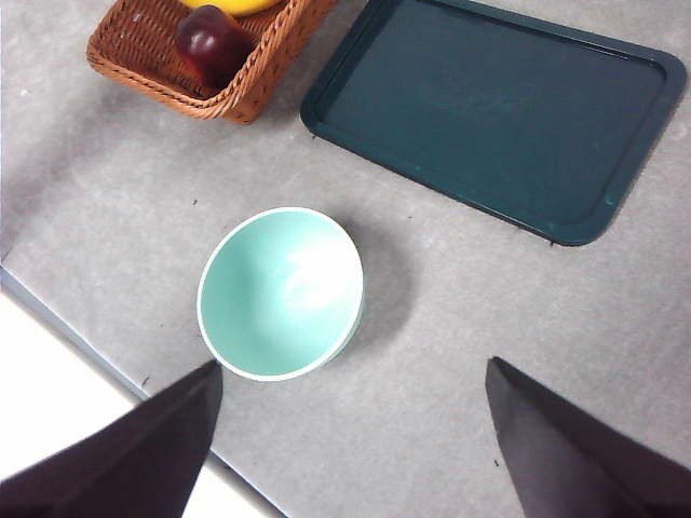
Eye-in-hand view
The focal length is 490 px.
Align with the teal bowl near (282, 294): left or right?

left

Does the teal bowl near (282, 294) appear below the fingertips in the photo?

no

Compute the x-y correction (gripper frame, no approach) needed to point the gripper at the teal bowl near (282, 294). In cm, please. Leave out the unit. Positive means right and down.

[-5.8, 9.5]

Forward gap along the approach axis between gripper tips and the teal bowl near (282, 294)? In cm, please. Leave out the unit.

24.6

